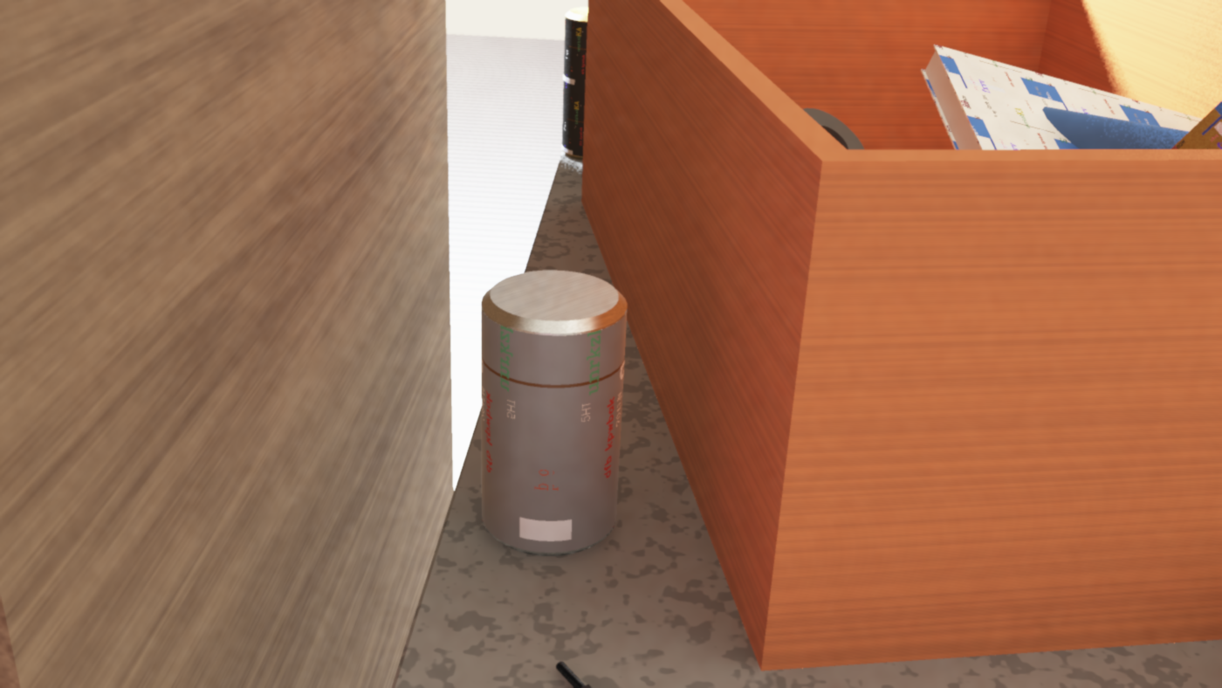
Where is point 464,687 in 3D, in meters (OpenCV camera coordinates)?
(-0.059, 0.139, 0.491)

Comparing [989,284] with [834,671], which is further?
[834,671]

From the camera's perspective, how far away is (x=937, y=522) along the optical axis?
1.600 ft

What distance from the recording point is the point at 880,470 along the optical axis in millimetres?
472

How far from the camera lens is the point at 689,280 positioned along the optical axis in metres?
0.626

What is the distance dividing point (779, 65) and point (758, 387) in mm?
566

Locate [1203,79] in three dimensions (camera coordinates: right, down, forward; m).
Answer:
(0.399, -0.178, 0.819)

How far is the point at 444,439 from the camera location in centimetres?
138.0

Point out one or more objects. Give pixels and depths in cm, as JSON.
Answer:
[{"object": "bolt", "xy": [570, 676], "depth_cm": 49.3}]

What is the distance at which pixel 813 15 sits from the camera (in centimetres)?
98.9

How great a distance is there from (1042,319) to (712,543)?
205mm

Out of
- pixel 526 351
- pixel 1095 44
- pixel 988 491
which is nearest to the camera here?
pixel 988 491

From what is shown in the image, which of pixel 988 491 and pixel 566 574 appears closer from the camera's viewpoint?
pixel 988 491

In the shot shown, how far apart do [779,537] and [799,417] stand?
0.176 ft

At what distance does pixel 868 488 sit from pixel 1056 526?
0.284ft

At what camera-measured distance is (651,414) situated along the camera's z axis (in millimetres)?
705

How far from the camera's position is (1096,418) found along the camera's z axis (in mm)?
477

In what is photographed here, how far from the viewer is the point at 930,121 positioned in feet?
3.424
